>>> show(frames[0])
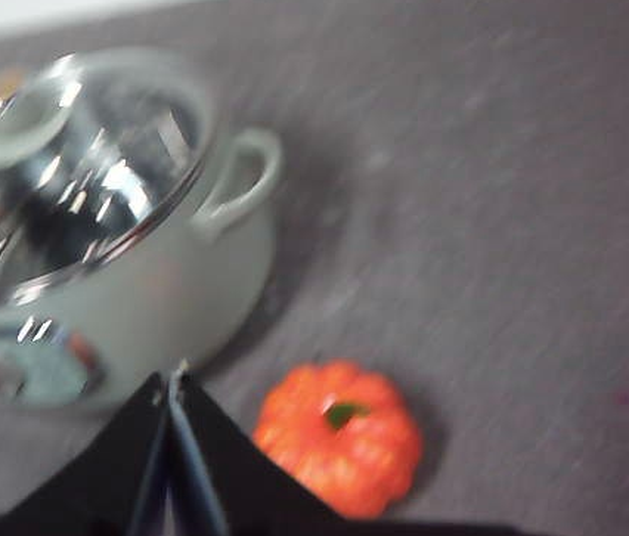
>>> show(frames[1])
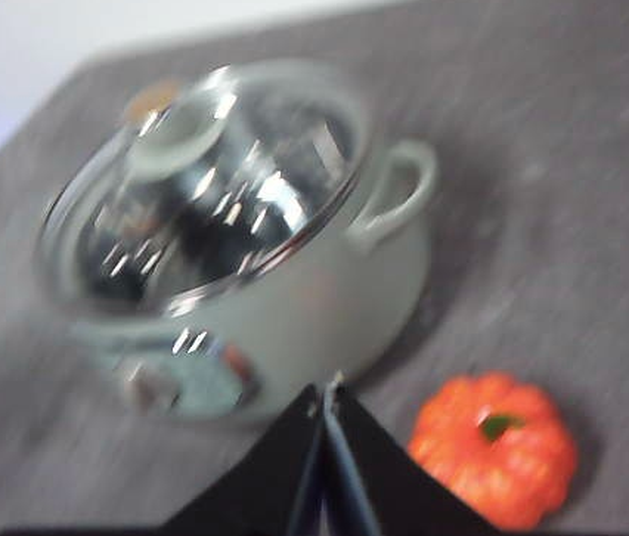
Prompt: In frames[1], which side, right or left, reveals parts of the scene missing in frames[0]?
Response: Left

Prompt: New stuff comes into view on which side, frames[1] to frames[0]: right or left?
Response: Right

